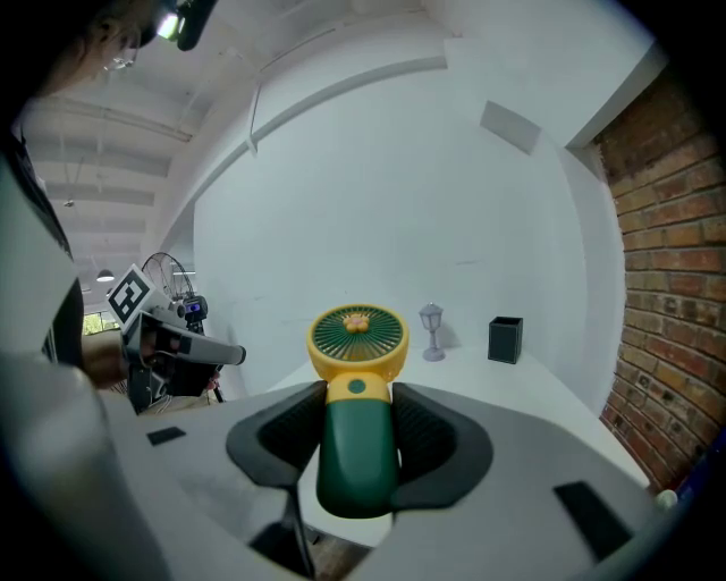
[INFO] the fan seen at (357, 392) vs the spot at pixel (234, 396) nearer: The fan seen at (357, 392).
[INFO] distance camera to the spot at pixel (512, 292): 49.3 centimetres.
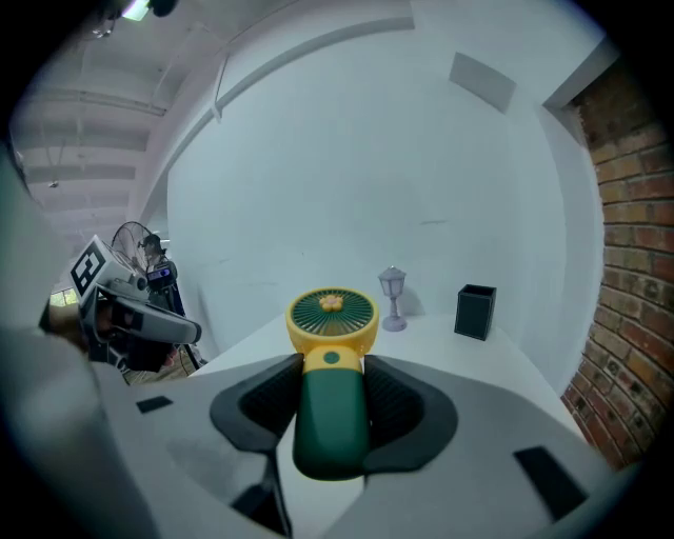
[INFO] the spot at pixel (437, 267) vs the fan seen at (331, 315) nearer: The fan seen at (331, 315).
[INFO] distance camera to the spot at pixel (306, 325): 10.9 centimetres.
